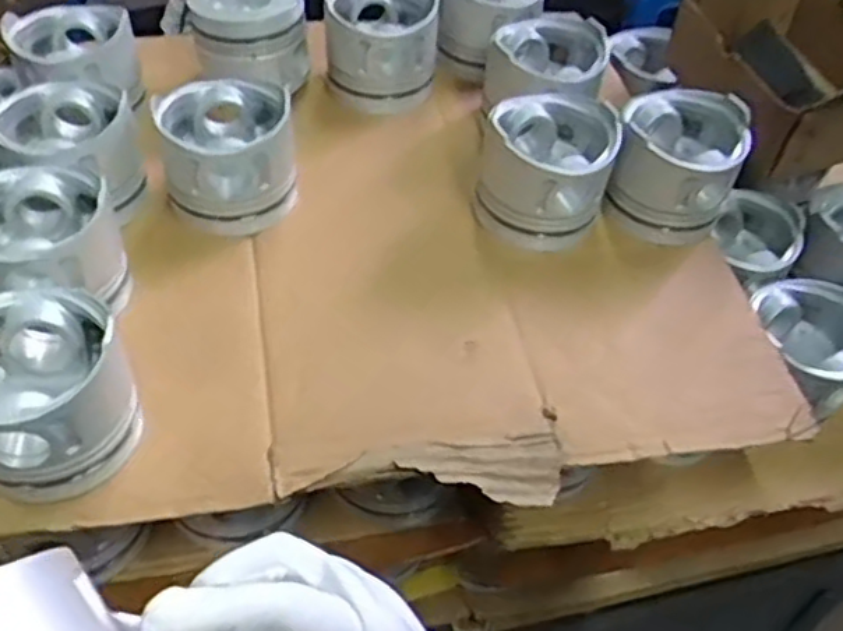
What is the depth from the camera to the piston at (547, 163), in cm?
71.1
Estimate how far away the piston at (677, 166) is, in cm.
71.6
